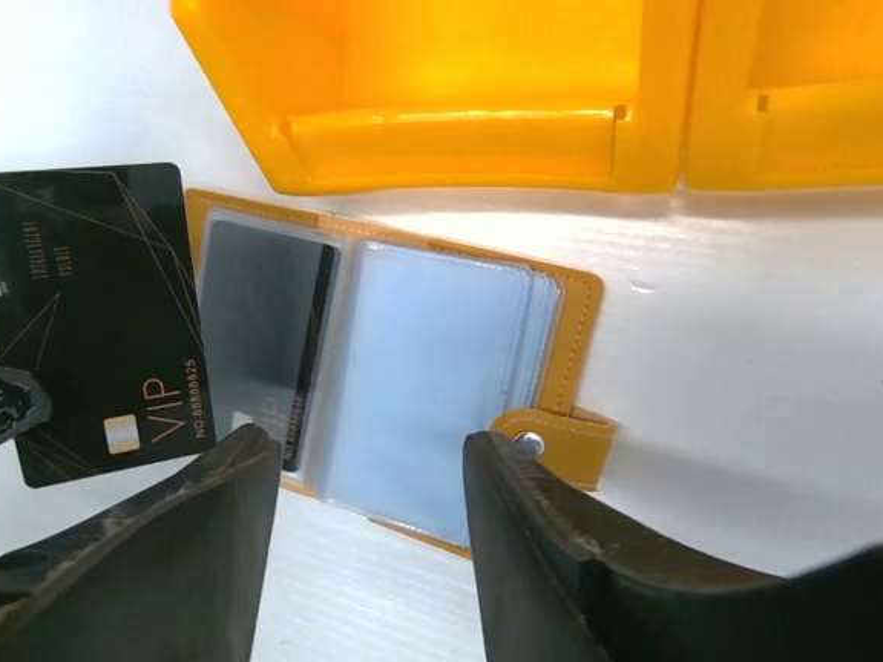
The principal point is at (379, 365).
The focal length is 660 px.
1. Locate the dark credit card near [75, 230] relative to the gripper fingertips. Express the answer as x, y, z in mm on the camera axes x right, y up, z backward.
(-77, 53, -23)
